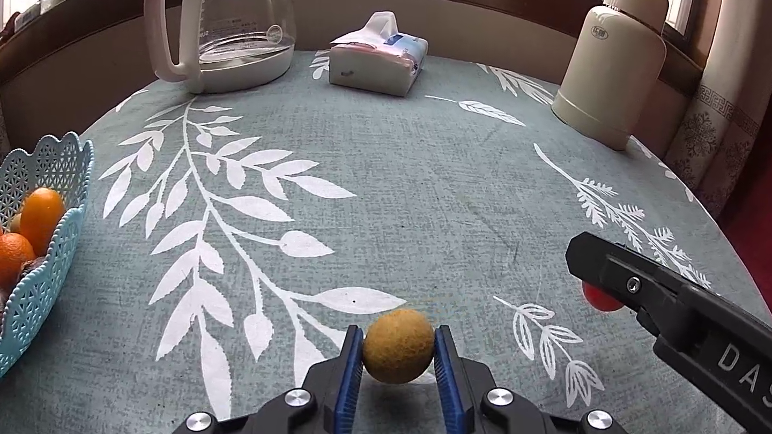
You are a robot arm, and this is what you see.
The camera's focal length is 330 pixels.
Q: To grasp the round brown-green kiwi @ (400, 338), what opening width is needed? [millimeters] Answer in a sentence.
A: To fit around the round brown-green kiwi @ (400, 338), the fingers should spread 25 millimeters.
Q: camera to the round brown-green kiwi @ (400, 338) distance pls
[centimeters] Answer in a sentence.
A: From the lens, the round brown-green kiwi @ (400, 338) is about 10.9 centimeters away.
